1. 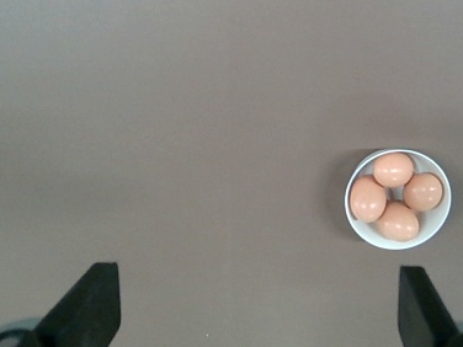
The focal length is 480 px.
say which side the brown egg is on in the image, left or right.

right

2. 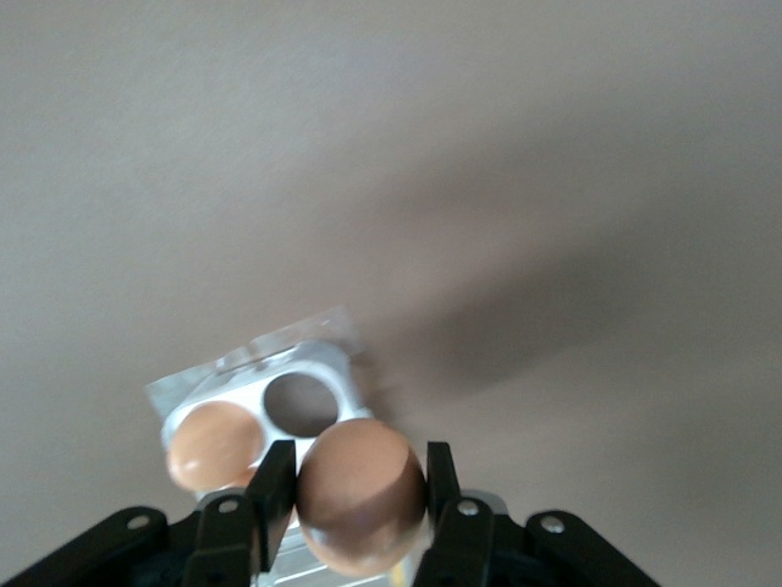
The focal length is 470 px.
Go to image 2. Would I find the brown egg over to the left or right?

left

